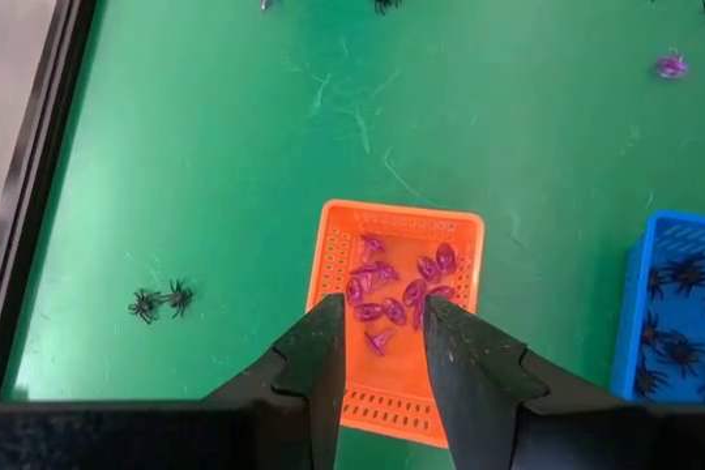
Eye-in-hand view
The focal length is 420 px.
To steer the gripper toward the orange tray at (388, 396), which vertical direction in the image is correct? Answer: down
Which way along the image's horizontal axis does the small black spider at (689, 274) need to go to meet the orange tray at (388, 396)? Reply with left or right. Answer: left
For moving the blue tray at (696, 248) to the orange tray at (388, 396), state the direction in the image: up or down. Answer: down
